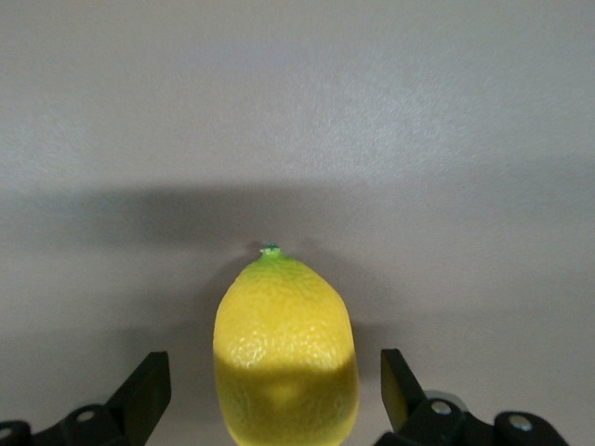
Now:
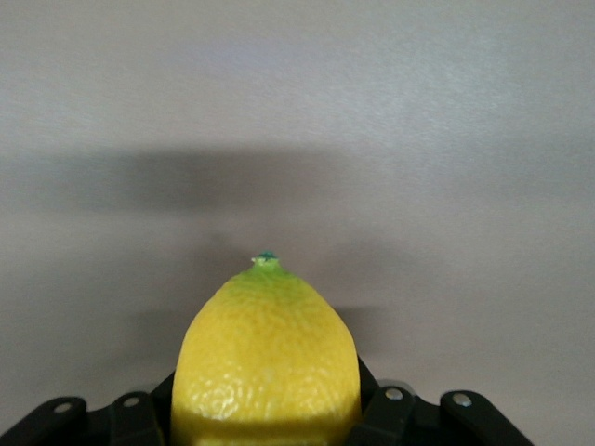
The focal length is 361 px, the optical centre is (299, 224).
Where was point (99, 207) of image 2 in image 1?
[5, 220]
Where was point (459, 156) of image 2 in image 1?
[360, 158]
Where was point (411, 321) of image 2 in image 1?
hidden
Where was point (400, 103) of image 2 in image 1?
[297, 109]
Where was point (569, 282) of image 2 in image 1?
[483, 280]
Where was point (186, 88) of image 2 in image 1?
[89, 101]
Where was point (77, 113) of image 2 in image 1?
out of view
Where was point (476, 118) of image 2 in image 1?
[372, 121]
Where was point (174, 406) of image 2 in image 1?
on the gripper
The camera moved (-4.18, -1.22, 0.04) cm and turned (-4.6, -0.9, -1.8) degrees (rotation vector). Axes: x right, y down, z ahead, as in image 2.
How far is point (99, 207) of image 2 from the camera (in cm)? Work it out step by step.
Match in image 1: (5, 220)
Lens distortion: small
Corrected for the turn = (5, 220) rotated by (4.6, 0.9, 1.8) degrees = (14, 182)
Shift in x = 14 - 99 = -85 px
Pixels from centre = 14 - 299 = -285 px
Depth = (focal length · move right - pixels from centre · move ahead) / shift = (361 · (-4.18) - (-285) · 0.04) / (-85) = (-1508.98 - (-11.4)) / (-85) = -1497.58 / (-85) = 17.6 cm
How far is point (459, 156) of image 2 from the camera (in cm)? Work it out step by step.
Match in image 1: (360, 158)
Lens distortion: small
Corrected for the turn = (360, 158) rotated by (4.6, 0.9, 1.8) degrees = (370, 129)
Shift in x = 370 - 459 = -89 px
Pixels from centre = 370 - 299 = 71 px
Depth = (focal length · move right - pixels from centre · move ahead) / shift = (361 · (-4.18) - 71 · 0.04) / (-89) = (-1508.98 - 2.84) / (-89) = -1511.82 / (-89) = 17.0 cm
